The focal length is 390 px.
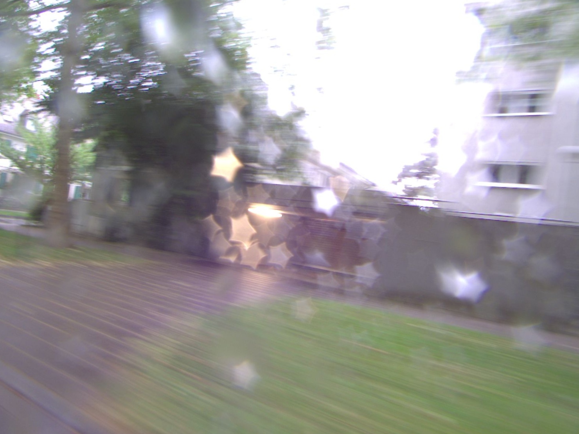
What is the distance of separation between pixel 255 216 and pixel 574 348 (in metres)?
10.9

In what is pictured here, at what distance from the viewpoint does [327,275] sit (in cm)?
1569

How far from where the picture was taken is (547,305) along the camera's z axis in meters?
8.47

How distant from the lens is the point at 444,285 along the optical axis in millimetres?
9567

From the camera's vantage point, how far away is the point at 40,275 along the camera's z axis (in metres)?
7.22

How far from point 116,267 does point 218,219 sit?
181 inches

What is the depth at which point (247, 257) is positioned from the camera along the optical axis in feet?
49.3

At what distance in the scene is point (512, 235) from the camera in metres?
10.3

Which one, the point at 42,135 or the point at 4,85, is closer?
the point at 4,85

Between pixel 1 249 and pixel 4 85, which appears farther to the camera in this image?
pixel 4 85

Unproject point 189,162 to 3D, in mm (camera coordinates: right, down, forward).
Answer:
(-4072, -2111, 15805)

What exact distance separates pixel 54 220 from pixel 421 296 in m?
9.80

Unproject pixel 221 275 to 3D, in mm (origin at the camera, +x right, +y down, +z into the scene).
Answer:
(-1840, 1527, 10358)

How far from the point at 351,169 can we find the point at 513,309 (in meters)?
24.1

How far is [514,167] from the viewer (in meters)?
17.5

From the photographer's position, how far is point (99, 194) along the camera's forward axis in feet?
75.5

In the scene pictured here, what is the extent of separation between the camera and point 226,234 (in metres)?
13.8

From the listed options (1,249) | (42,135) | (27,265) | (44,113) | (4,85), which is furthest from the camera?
(42,135)

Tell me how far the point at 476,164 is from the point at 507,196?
67.9 inches

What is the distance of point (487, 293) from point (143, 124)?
1292 cm

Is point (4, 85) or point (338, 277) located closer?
point (338, 277)

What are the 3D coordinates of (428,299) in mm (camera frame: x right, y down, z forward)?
(3525, 2004, 9702)

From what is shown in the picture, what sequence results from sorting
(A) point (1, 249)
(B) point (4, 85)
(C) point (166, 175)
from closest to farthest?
(A) point (1, 249)
(C) point (166, 175)
(B) point (4, 85)
